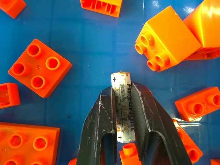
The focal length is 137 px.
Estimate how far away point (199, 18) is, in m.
0.08
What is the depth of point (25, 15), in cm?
10.8
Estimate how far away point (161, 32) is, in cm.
8.2
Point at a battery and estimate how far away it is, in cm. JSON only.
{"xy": [122, 106], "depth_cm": 9.6}
